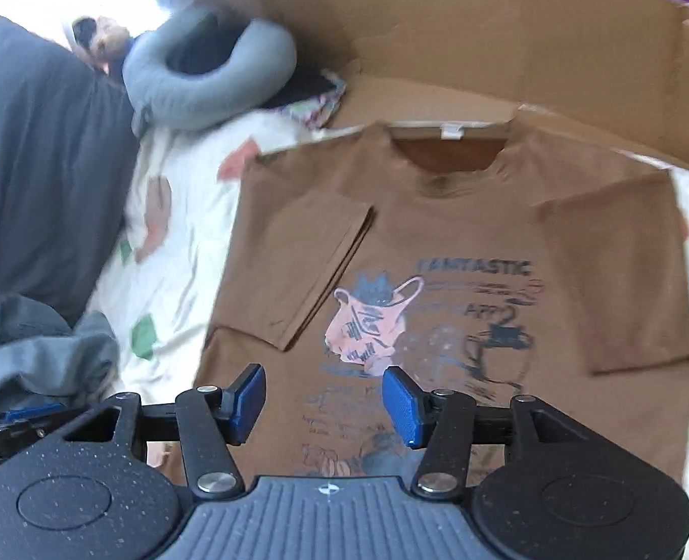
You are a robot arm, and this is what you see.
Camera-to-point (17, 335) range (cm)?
approximately 40.2 cm
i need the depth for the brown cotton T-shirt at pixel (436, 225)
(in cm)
approximately 39.4 cm
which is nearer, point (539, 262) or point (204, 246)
point (539, 262)
